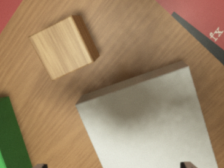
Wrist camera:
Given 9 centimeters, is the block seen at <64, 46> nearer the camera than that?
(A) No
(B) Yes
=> (A) No
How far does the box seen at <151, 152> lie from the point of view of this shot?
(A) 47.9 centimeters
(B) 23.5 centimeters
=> (B) 23.5 centimeters
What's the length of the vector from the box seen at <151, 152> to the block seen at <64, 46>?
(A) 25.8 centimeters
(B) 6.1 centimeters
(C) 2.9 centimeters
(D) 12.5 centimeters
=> (D) 12.5 centimeters
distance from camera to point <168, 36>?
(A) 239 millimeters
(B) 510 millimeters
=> (A) 239 millimeters
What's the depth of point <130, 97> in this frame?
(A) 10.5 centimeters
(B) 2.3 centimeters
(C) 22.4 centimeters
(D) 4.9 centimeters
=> (C) 22.4 centimeters
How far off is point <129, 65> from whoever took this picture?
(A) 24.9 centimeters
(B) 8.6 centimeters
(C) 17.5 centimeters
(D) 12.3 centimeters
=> (A) 24.9 centimeters
